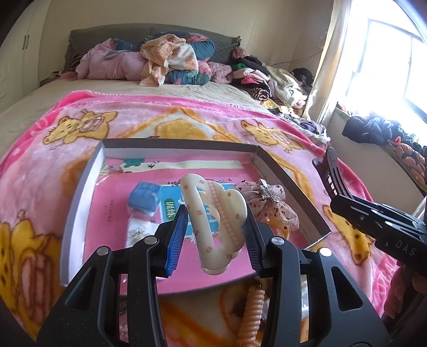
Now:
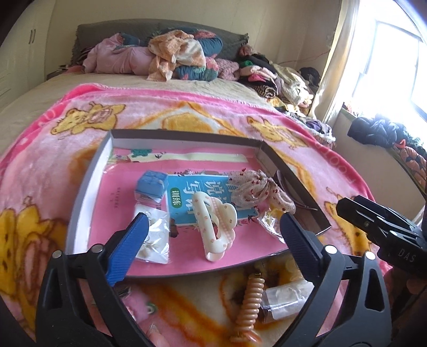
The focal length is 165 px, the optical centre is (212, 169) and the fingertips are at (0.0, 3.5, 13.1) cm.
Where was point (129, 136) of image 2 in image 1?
[120, 145]
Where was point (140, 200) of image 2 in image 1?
[133, 214]
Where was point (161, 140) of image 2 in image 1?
[153, 148]
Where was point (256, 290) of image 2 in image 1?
[257, 302]
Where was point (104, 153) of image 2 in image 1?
[96, 164]
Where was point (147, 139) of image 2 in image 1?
[139, 148]
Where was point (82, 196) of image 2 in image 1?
[75, 210]
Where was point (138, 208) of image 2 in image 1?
[132, 222]
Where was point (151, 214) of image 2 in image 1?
[145, 228]
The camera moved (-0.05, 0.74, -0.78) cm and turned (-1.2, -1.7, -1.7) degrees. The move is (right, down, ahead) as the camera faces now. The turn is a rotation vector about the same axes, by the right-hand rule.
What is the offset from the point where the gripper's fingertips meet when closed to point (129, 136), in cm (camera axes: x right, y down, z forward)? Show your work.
Same point in image 1: (120, 145)
Lens distortion: too large to triangulate
Depth by eye ≈ 25.1 cm
Right of the camera ≈ -14.3 cm
Down from the camera ≈ -5.7 cm
Offset = (right, down, depth) − fingertips = (-14.3, -5.7, 25.1) − (0.0, 3.5, 13.1) = (-14.3, -9.2, 12.0) cm
Between the fingers? no
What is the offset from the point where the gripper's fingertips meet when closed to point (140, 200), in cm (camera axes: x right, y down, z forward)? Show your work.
Same point in image 1: (133, 214)
Lens distortion: too large to triangulate
Depth by eye ≈ 16.9 cm
Right of the camera ≈ -8.0 cm
Down from the camera ≈ 3.4 cm
Offset = (right, down, depth) − fingertips = (-8.0, 3.4, 16.9) − (0.0, 3.5, 13.1) = (-8.0, -0.1, 3.8) cm
Between the fingers? no
